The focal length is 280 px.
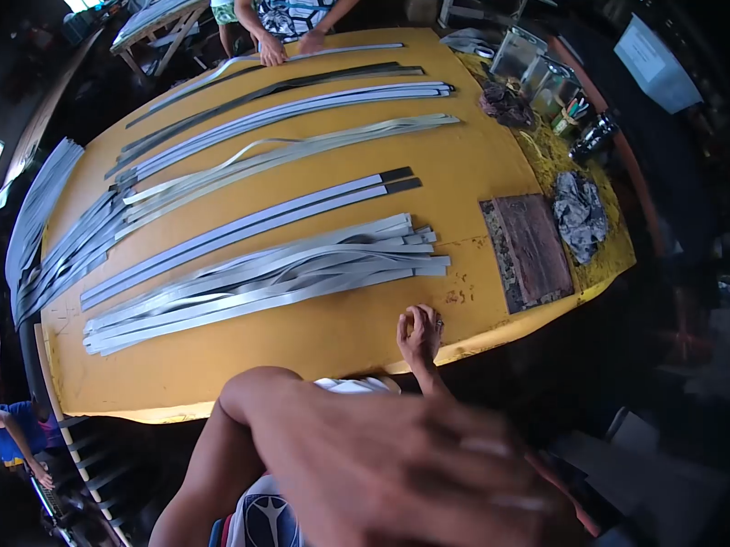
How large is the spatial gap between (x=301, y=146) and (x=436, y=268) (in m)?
0.462

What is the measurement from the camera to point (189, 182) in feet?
2.123

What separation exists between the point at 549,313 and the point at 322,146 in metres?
0.748

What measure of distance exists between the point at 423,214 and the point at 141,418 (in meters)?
1.036

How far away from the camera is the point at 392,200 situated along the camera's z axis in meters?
0.678

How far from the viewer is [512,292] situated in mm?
631

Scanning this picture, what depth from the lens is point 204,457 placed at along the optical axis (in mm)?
200

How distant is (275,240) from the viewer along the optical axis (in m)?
0.642

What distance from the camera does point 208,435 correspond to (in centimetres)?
22.6

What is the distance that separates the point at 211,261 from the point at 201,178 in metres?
0.247

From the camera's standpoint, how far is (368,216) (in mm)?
671

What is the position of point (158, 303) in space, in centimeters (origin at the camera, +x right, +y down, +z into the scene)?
(-53.8, 7.0, 58.8)

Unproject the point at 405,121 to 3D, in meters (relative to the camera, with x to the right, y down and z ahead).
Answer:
(0.117, -0.428, 0.699)

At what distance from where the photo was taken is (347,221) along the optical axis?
670 mm

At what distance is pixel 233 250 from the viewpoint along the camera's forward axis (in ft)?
2.051

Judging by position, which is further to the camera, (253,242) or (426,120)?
(426,120)

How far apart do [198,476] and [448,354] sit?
591 millimetres

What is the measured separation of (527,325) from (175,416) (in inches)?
39.71

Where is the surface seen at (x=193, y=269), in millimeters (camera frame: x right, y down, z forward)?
(-431, -17, 614)

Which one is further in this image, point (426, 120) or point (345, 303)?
point (426, 120)
